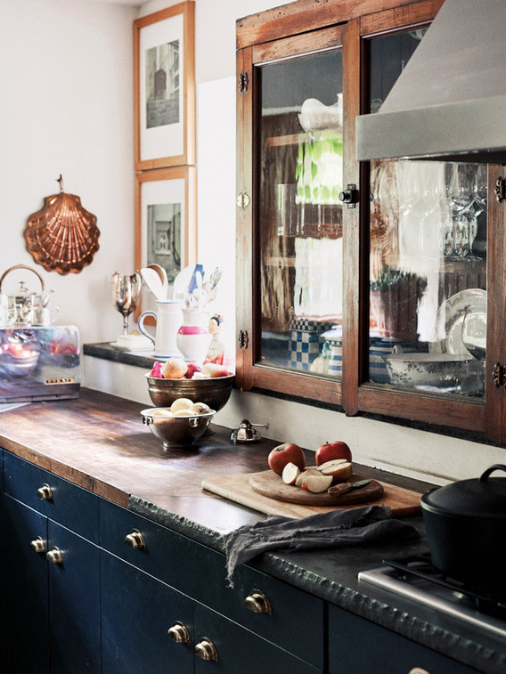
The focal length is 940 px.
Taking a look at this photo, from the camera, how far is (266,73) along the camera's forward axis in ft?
9.27

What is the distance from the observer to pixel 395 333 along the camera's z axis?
7.97ft

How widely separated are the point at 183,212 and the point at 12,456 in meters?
1.26

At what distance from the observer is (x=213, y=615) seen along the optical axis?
2.09 m

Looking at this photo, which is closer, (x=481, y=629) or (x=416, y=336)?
(x=481, y=629)

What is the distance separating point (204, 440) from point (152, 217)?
135 centimetres

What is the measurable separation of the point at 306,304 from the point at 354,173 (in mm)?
461

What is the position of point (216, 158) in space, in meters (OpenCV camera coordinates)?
(-0.14, -0.71, 3.73)

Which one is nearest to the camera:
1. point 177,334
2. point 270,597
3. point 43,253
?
point 270,597

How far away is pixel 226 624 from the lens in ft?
6.70

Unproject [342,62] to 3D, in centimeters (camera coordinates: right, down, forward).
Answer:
(24, -74, 252)

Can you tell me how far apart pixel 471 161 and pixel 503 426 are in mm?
588

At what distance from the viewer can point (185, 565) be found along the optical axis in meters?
2.18

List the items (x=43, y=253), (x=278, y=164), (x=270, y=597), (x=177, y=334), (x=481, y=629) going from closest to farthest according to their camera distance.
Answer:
(x=481, y=629)
(x=270, y=597)
(x=278, y=164)
(x=177, y=334)
(x=43, y=253)

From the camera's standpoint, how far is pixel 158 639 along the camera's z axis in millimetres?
2316

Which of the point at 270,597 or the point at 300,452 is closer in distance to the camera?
the point at 270,597

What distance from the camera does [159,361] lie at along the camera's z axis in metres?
3.60

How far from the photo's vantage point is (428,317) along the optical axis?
2341 millimetres

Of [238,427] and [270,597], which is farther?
[238,427]

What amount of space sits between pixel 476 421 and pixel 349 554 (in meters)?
0.49

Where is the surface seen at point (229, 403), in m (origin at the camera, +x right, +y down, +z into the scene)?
(-0.08, 0.23, 3.27)

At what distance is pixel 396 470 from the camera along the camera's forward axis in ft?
8.40

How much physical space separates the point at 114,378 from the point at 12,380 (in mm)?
445
